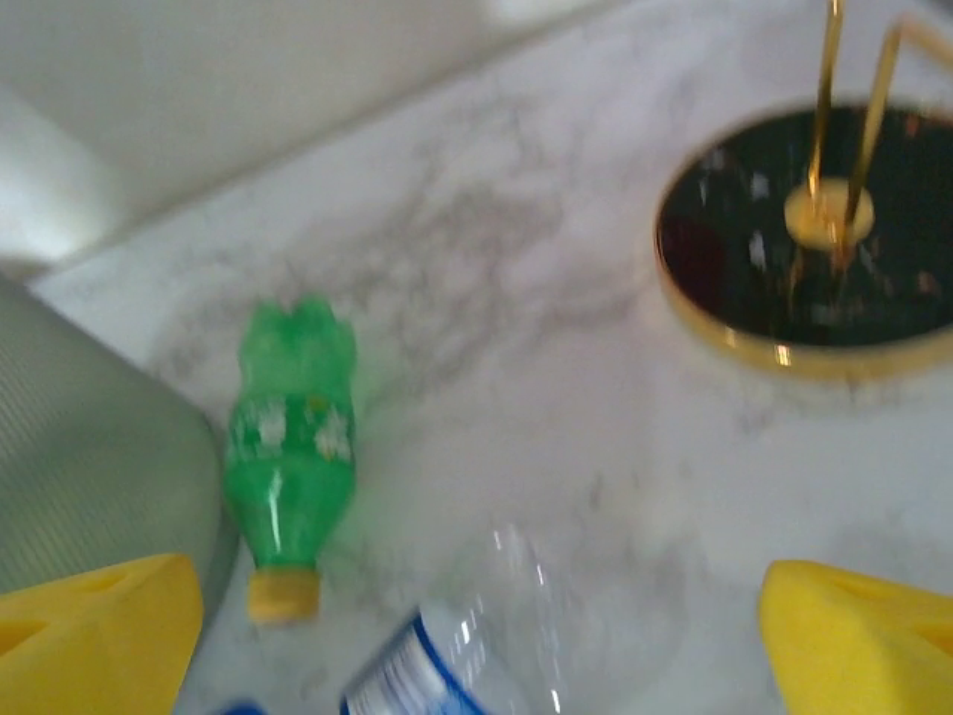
Operator: The blue label at pixel [408, 681]: how do the jaws need to move on all three axes to get there?
A) left 0.023 m, down 0.104 m, forward 0.061 m B) right 0.023 m, down 0.104 m, forward 0.061 m C) right 0.023 m, up 0.104 m, forward 0.061 m D) left 0.023 m, up 0.104 m, forward 0.061 m
Robot: A
Operator: How far is it from the fingertips to the green bottle at pixel [289, 462]?
A) 0.105 m B) 0.184 m
Robot: B
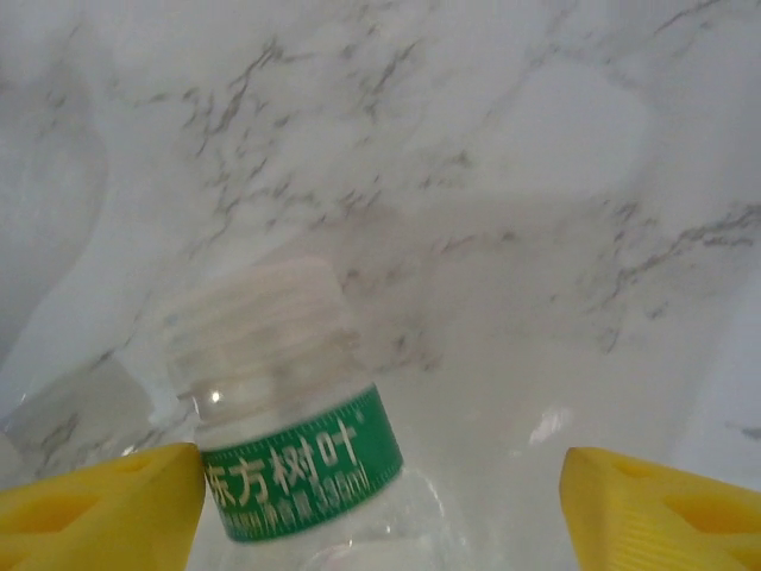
Operator: How far is it from the fingertips to the bottle at pixel [315, 493]?
Robot: 0.015 m.
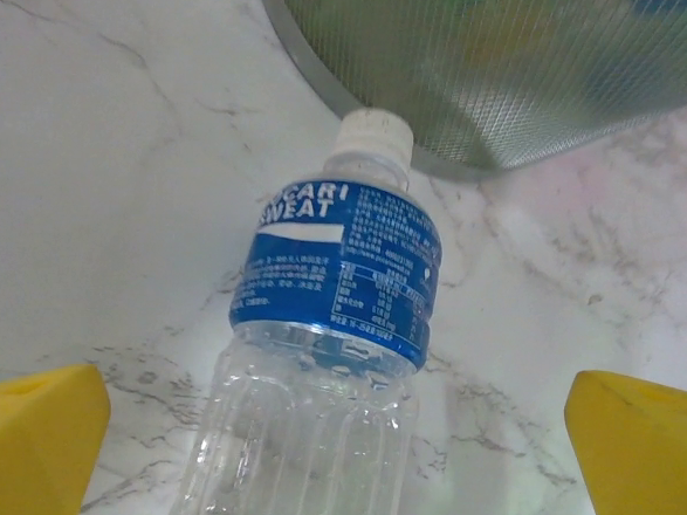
Operator: How far is it from the fingertips to the blue label at pixel [345, 254]?
A) 0.043 m B) 0.023 m
Robot: A
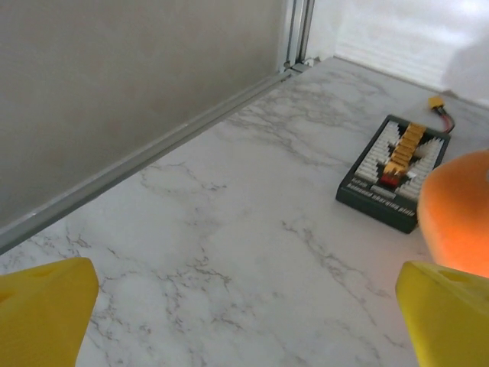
Operator: How far is it from the fingertips to the orange plush toy at pixel [454, 198]?
A) 0.090 m B) 0.157 m C) 0.478 m D) 0.274 m
Robot: B
